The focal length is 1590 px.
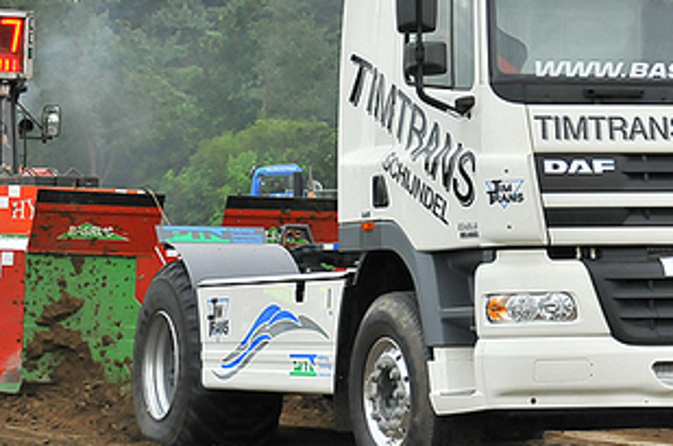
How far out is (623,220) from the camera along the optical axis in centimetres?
754

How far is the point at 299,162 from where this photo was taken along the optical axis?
156 ft

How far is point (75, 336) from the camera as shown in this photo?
12.8 meters

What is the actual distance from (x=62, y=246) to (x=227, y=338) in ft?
9.51

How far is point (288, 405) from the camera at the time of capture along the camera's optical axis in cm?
1284

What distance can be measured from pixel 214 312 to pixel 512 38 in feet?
11.7

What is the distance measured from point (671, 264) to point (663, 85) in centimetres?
87

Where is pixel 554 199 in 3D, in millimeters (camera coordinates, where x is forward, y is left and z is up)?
(7498, -1031, 113)

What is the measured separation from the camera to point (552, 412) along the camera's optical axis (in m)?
7.75

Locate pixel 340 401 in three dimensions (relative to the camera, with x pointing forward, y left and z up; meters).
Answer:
(9.23, -0.03, -1.03)

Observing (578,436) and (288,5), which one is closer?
(578,436)

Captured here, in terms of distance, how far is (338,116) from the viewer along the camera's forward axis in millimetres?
9397

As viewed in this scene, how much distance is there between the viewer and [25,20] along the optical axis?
58.0 ft

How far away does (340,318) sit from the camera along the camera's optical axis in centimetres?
913

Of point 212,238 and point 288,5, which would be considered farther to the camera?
point 288,5

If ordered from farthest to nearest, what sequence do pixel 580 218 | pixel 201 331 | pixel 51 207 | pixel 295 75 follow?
pixel 295 75, pixel 51 207, pixel 201 331, pixel 580 218

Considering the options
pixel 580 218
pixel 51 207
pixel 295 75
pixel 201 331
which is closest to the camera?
pixel 580 218

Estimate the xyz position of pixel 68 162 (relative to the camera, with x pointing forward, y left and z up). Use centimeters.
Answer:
(5756, 966, 221)

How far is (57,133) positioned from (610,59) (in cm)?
1121

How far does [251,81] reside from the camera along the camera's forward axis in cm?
6541

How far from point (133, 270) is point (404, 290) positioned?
460 centimetres

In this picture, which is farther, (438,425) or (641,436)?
(641,436)

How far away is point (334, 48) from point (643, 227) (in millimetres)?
57264
